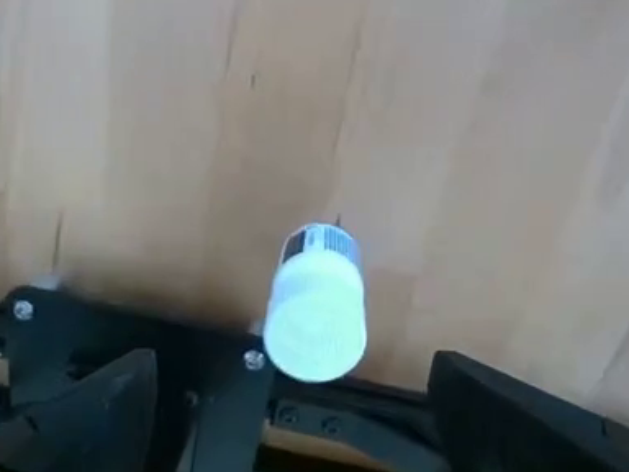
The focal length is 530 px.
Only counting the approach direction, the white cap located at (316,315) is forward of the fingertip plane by 6.5 cm.
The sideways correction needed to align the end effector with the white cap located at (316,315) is 1.4 cm to the right.
